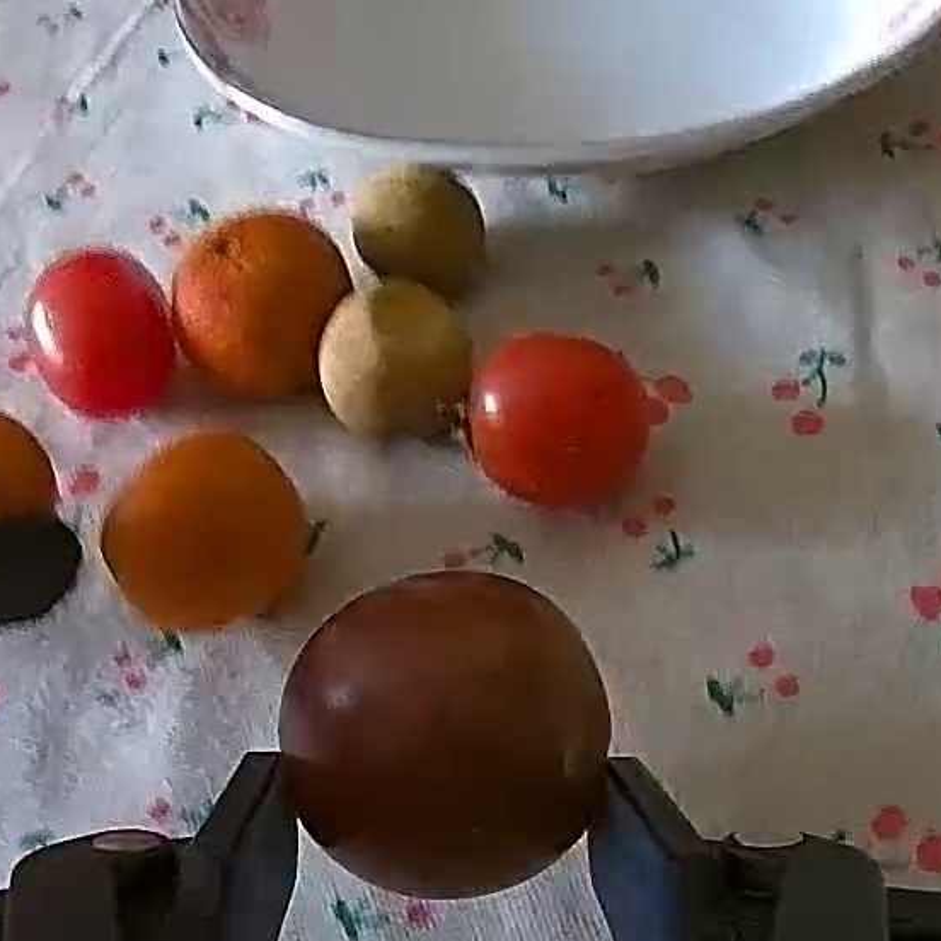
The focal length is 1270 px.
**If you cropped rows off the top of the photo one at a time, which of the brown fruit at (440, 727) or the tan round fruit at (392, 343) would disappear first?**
The tan round fruit

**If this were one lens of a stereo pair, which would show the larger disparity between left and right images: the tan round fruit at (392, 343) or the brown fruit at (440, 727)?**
The brown fruit

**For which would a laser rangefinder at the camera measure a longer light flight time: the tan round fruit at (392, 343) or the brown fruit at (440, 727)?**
The tan round fruit

